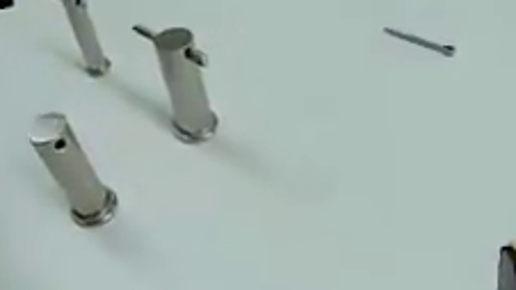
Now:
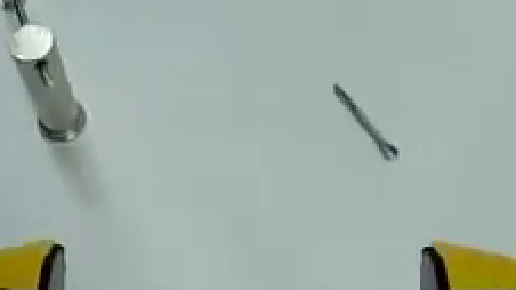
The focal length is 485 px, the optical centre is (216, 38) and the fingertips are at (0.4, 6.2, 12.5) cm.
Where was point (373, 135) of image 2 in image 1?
[431, 46]
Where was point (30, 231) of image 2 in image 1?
[213, 219]
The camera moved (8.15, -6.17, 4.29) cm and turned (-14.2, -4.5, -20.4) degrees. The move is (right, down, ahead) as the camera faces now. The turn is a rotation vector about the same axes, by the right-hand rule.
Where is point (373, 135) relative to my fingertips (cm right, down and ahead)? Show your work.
Match in image 1: (431, 46)
Lens distortion: significant, but it mostly cancels in the depth
Without the rotation = (431, 46) rotated by (14.2, 4.5, 20.4) degrees = (484, 11)
Shift in y = 11 - 135 = -124 px
Pixels from centre = 11 - 38 = -27 px
Depth = (focal length * move down - pixels from centre * move ahead) / shift = (485 * (-6.17) - (-27) * 4.29) / (-124) = (-2992.45 - (-115.83)) / (-124) = -2876.62 / (-124) = 23.2 cm
Right of the camera ≈ 7.9 cm
Down from the camera ≈ 4.9 cm
Offset = (right, down, depth) - fingertips = (7.9, 4.9, 23.2) - (0.4, 6.2, 12.5) = (7.5, -1.3, 10.7) cm
Between the fingers? no
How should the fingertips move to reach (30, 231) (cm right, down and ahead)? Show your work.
Match in image 1: (213, 219)
Lens distortion: too large to triangulate
Depth by eye ≈ 19.6 cm
Right of the camera ≈ -8.4 cm
Down from the camera ≈ 8.8 cm
Offset = (right, down, depth) - fingertips = (-8.4, 8.8, 19.6) - (0.4, 6.2, 12.5) = (-8.8, 2.6, 7.1) cm
Between the fingers? no
